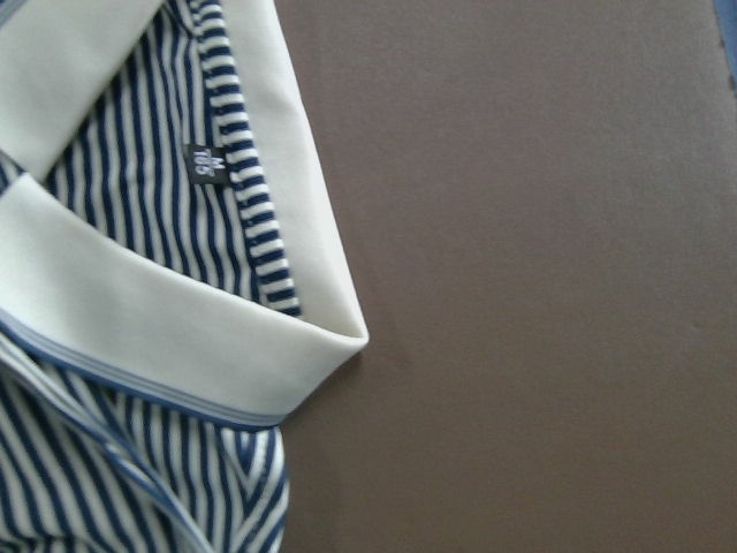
What's the z-distance of point column 559, row 55 from the camera? Measure in cm. Reply in plain English.
The estimated depth of point column 559, row 55 from the camera is 21 cm.
distance from camera to point column 21, row 159? Measure in cm. Reply in plain English.
The camera's distance to point column 21, row 159 comes out to 18 cm.
Need depth of point column 223, row 232 from the camera. Measure in cm. Reply in plain English.
From the lens, point column 223, row 232 is about 19 cm away.
Depth reading at point column 598, row 122? Measure in cm. Reply in plain English.
The distance between the lens and point column 598, row 122 is 21 cm.
What's the 3D distance point column 559, row 55 to point column 692, row 31? Measure in cm. Reply in plain English.
The distance from point column 559, row 55 to point column 692, row 31 is 6 cm.
Can you tell how far point column 549, row 151 is from the camera? Measure in cm. Reply in plain English.
In camera coordinates, point column 549, row 151 has a depth of 20 cm.
Please tell me the depth of point column 692, row 31 as seen from the camera. Measure in cm. Reply in plain English.
Relative to the camera, point column 692, row 31 sits at a depth of 21 cm.
How far is point column 337, row 357 from where the picture was taken? Measure in cm. Reply in plain English.
Relative to the camera, point column 337, row 357 sits at a depth of 18 cm.
